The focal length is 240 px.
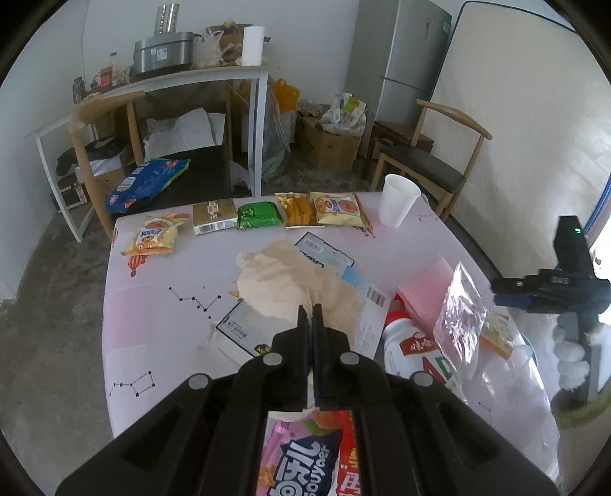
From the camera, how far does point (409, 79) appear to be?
1295 mm

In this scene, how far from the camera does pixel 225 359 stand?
235 mm

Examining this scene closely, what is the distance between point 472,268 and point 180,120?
153.9 centimetres

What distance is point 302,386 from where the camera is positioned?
7.0 centimetres

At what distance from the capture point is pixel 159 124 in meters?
1.065

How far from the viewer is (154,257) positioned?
1.035 ft

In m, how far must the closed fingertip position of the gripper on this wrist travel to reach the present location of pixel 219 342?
0.164

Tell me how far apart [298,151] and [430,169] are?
1.091 metres

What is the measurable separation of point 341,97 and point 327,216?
1.947m

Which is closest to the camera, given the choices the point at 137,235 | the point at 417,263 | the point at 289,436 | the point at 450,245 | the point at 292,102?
the point at 289,436

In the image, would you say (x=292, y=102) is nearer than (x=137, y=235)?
No

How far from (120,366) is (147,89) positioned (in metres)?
0.883

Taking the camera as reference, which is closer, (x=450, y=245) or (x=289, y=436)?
(x=289, y=436)

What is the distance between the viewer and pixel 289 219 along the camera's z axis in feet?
1.247

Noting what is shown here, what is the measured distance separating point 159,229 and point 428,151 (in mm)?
1538

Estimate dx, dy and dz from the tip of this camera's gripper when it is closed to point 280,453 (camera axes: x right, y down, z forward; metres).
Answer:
(-0.022, 0.144, 0.026)

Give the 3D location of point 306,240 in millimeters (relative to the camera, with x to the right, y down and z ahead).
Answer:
(3, -22, 330)

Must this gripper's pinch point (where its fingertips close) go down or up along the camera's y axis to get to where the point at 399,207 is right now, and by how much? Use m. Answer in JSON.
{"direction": "up", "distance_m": 0.124}

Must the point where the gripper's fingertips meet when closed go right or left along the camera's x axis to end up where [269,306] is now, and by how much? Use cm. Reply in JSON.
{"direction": "left", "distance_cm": 2.0}

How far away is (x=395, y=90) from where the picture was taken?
53.80 inches

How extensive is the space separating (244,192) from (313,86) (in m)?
1.327

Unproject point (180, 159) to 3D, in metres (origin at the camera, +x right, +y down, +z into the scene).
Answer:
(-0.414, -0.324, 0.655)

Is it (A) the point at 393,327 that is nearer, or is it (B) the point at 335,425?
(B) the point at 335,425

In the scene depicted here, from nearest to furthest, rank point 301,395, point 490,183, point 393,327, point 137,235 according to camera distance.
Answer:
point 301,395
point 393,327
point 137,235
point 490,183

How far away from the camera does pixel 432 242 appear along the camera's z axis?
0.424m

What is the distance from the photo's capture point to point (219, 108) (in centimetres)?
129.0

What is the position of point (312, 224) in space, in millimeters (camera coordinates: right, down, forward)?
(14, -55, 394)
